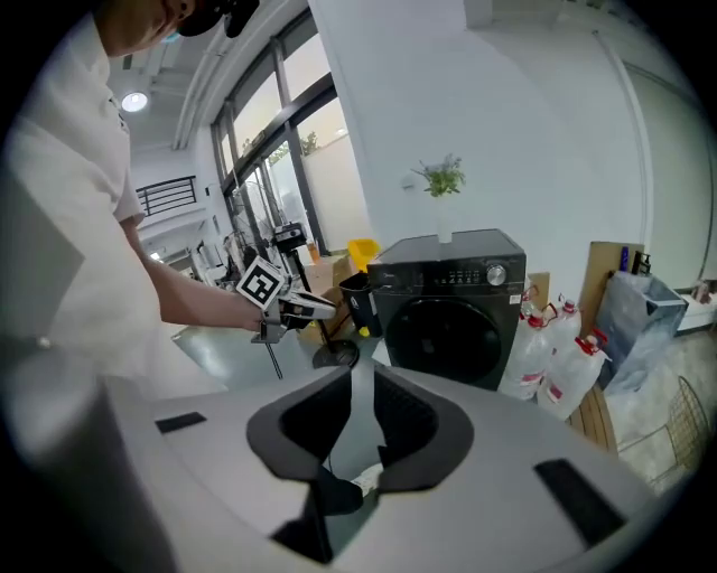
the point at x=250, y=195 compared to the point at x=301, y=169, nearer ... the point at x=301, y=169
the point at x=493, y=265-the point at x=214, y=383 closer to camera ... the point at x=493, y=265
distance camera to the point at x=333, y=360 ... 1.3 metres
